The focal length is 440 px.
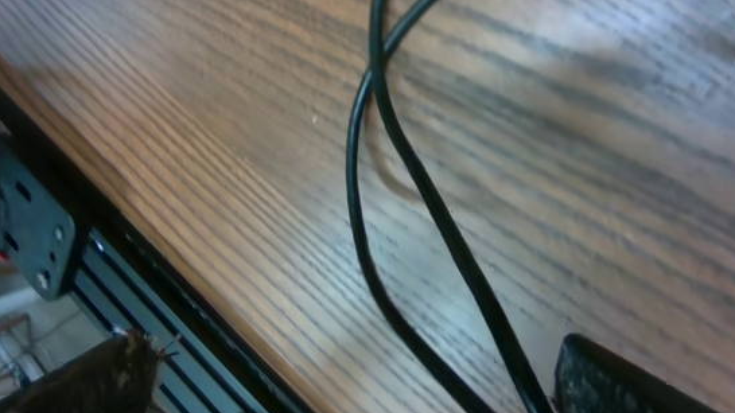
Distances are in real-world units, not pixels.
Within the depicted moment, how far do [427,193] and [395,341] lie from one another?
0.226 ft

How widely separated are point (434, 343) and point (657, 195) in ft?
0.326

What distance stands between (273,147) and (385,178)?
5.6cm

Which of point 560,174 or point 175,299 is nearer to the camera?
point 560,174

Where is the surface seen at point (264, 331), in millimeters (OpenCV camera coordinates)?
(-53, 64, 224)

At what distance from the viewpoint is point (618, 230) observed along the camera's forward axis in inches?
5.70

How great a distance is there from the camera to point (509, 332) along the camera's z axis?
0.547 ft

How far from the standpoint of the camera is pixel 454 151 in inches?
6.38

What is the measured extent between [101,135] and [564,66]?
0.795 ft

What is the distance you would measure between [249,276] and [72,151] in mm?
146

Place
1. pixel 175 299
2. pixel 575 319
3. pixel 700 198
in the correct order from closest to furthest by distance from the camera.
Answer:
pixel 700 198 < pixel 575 319 < pixel 175 299

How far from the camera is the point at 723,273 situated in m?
0.135

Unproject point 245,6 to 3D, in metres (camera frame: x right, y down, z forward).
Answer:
(-0.053, -0.088, 0.187)

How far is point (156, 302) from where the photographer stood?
0.228m

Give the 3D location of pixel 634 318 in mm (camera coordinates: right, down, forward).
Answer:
(90, 38, 149)

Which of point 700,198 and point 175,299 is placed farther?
point 175,299

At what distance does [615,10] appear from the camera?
131 millimetres

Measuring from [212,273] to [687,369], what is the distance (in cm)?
20.8

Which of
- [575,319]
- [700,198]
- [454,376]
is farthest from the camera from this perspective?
[454,376]

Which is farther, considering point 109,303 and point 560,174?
point 109,303

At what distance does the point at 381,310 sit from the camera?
0.190 metres

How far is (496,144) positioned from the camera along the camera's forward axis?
155mm

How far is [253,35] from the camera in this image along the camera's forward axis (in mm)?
188
